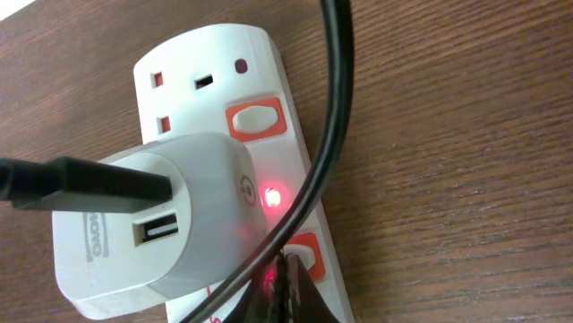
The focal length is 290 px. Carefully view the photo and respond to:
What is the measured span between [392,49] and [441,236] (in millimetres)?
85

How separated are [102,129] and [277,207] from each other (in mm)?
144

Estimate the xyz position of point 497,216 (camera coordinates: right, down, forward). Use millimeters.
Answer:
(83, 22, 112)

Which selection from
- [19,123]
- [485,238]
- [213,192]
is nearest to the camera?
[213,192]

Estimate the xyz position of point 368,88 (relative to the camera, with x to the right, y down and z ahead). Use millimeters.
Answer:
(40, -34, 136)

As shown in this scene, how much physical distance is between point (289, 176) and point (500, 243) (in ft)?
0.277

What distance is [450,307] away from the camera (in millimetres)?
112

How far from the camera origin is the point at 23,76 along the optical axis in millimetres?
225

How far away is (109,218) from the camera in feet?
0.286

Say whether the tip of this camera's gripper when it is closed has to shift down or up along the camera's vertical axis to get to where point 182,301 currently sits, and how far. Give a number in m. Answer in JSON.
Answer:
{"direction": "down", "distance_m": 0.021}

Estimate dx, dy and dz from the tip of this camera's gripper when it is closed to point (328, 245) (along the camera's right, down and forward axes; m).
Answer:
(0.017, -0.003, 0.016)

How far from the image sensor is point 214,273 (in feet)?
0.283

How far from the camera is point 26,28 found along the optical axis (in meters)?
0.234

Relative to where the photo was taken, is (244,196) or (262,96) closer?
(244,196)

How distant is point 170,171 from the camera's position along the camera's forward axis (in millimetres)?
84

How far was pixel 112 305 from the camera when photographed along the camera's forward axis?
0.288 feet

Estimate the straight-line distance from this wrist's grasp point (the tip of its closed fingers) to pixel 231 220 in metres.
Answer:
0.025

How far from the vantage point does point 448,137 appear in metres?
0.122

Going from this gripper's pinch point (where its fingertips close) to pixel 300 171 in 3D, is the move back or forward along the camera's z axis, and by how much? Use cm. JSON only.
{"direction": "forward", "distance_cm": 2.0}

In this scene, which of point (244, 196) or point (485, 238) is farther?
point (485, 238)

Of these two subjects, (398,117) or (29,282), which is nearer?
(398,117)

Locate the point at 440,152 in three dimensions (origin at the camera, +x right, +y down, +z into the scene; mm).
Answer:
(66, -4, 122)

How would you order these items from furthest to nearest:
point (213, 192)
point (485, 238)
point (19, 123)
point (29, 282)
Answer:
1. point (19, 123)
2. point (29, 282)
3. point (485, 238)
4. point (213, 192)

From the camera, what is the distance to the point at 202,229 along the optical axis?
0.268 feet

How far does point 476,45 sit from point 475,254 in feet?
0.286

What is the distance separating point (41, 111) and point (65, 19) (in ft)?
0.239
